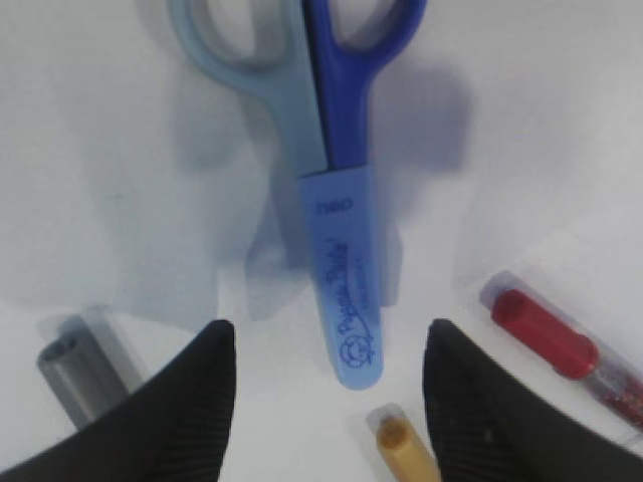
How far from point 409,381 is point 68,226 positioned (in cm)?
10.6

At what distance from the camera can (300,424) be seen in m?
0.154

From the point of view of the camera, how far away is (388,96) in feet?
0.386

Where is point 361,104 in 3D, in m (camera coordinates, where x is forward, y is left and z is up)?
(0.111, -0.009, 0.027)

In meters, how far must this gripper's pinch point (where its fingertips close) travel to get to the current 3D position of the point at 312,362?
0.027

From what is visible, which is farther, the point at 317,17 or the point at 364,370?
the point at 364,370

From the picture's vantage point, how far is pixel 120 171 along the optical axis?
0.378 feet

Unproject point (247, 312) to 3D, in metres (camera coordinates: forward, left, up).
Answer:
(0.135, 0.021, -0.024)

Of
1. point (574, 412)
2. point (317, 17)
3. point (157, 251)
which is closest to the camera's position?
point (317, 17)

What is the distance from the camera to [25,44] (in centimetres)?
10.2

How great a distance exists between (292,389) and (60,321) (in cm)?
6.6

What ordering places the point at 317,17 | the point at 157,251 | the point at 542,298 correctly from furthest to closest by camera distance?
the point at 542,298 → the point at 157,251 → the point at 317,17

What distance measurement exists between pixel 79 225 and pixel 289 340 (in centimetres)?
6.3

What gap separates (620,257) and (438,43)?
0.086 meters

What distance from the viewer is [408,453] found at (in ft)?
0.496

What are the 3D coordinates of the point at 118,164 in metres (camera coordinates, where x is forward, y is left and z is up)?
(0.114, 0.047, 0.014)

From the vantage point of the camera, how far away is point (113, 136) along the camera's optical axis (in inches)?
4.40

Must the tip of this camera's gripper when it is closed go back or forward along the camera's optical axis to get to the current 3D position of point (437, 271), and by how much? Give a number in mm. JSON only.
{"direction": "forward", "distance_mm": 19}

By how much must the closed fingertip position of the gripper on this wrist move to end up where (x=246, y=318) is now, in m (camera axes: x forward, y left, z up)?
(0.016, 0.023, 0.006)

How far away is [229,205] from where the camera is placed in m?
0.122

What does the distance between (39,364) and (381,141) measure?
99 mm

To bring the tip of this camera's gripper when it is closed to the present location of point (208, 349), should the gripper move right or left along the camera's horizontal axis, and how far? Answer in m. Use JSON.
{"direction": "left", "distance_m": 0.025}

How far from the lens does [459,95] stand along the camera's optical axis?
0.120 metres

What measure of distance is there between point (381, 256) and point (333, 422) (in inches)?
2.32

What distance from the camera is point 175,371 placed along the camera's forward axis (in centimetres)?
9.2
